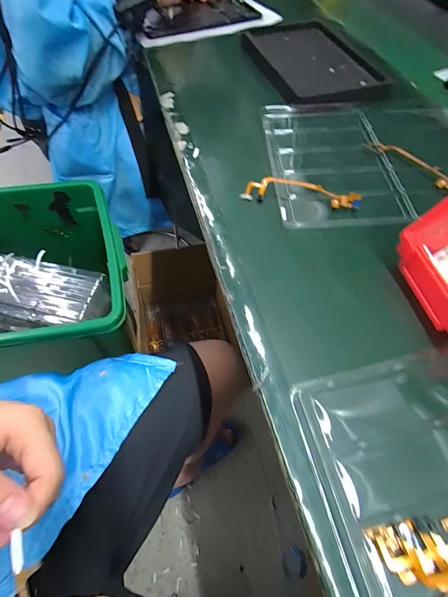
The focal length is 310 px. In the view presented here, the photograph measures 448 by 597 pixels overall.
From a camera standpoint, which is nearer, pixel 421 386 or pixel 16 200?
pixel 421 386

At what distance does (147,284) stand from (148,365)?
0.50 meters

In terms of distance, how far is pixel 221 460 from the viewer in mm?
853

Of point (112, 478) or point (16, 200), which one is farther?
point (16, 200)

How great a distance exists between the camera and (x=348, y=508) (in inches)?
7.58

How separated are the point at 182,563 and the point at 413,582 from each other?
76.3 cm

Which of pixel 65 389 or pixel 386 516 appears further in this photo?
pixel 65 389

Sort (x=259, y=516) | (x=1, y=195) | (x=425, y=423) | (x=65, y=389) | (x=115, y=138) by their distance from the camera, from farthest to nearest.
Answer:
(x=259, y=516), (x=115, y=138), (x=1, y=195), (x=65, y=389), (x=425, y=423)

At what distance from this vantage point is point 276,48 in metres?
0.55

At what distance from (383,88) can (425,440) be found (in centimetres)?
49.2

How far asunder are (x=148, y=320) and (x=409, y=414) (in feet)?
2.80

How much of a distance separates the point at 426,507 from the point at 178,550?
776mm

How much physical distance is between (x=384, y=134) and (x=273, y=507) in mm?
855

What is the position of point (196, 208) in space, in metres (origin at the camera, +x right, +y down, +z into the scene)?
(-0.030, -0.097, 0.335)

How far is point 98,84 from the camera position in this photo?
569mm

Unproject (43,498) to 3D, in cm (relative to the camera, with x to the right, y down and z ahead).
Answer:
(-10.6, 11.8, 18.2)

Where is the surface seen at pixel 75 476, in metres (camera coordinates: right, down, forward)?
(-0.156, 0.187, 0.325)

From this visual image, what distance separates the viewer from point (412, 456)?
0.21 meters

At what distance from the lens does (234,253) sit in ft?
1.01

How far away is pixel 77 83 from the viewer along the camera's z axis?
0.54m

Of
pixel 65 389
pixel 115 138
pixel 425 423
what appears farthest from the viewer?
pixel 115 138

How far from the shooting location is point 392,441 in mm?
216

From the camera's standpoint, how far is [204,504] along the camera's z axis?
2.682 feet
